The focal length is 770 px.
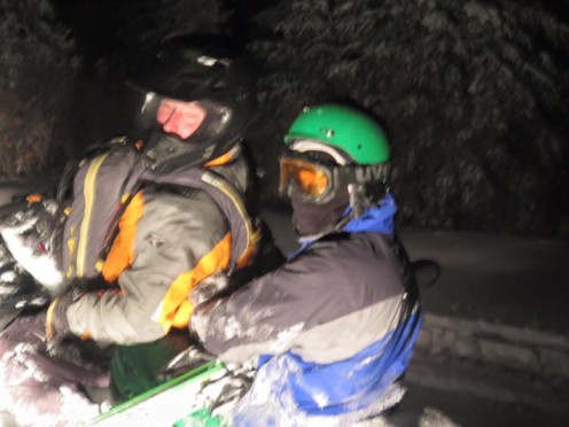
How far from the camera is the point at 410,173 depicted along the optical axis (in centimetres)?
1014

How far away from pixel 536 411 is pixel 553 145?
4875 millimetres

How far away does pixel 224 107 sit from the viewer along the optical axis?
9.47 feet

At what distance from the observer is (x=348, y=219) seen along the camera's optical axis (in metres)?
2.57

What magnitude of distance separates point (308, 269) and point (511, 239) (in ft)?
24.8

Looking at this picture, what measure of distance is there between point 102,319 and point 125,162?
0.57 metres

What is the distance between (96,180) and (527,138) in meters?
7.90

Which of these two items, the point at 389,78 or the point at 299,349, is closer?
the point at 299,349

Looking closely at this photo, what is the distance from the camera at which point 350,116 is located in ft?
8.40

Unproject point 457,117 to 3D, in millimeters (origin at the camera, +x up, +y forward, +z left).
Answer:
(1190, 9589, -2144)

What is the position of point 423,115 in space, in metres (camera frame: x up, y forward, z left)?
(1.25, 9.80, -1.77)

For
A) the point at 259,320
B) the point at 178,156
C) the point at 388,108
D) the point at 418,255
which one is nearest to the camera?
the point at 259,320

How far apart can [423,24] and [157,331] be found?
7.47m

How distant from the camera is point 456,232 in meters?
9.73

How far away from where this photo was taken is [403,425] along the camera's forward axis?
2599 mm

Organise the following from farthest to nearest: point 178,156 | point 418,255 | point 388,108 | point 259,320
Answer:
point 388,108 → point 418,255 → point 178,156 → point 259,320

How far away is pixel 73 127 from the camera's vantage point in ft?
43.9

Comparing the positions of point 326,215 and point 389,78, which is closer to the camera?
point 326,215

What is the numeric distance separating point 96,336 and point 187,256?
467mm

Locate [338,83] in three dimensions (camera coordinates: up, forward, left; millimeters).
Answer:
(1739, 10291, -727)

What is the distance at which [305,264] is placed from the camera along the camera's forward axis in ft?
7.70

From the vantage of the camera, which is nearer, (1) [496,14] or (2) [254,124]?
(2) [254,124]

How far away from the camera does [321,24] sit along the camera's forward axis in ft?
33.4
